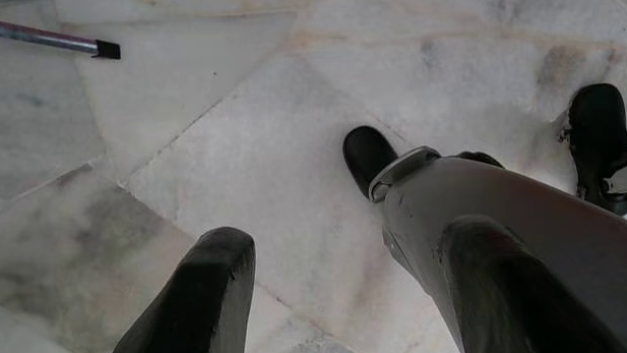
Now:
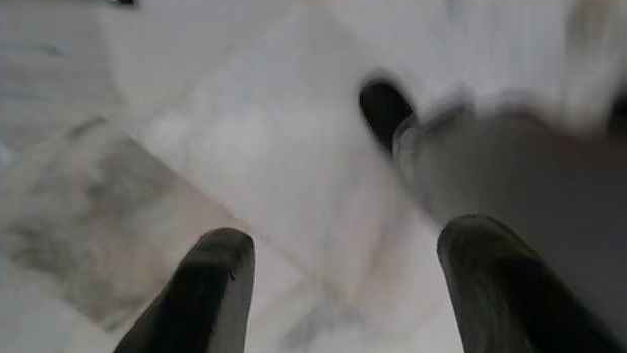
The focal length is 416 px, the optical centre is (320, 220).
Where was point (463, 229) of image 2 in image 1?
on the gripper
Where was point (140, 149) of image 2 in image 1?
[127, 196]
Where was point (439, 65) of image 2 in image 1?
[417, 114]
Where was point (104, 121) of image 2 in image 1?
[90, 169]
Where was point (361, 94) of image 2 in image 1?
[344, 141]
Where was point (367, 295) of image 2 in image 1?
[352, 331]
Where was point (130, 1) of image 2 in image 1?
[113, 53]
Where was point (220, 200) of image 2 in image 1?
hidden
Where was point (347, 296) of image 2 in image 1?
[333, 332]
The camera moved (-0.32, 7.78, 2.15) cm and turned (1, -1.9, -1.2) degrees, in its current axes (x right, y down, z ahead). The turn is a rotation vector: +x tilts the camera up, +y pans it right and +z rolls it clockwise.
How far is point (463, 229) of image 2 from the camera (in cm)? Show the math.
Same point in image 1: it moves with the camera, so can't triangulate
Depth: about 9.6 cm
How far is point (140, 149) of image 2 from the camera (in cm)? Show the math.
Same point in image 1: (127, 196)
Lens distortion: small
Without the rotation = (127, 196) rotated by (-1, 1.9, 1.2) degrees = (144, 200)
Shift in y = 200 - 149 = 51 px
Pixels from centre = 200 - 220 = -20 px
Depth = (focal length * move down - pixels from centre * move ahead) / shift = (416 * 7.78 - (-20) * 2.15) / 51 = (3236.48 - (-43)) / 51 = 3279.48 / 51 = 64.3 cm
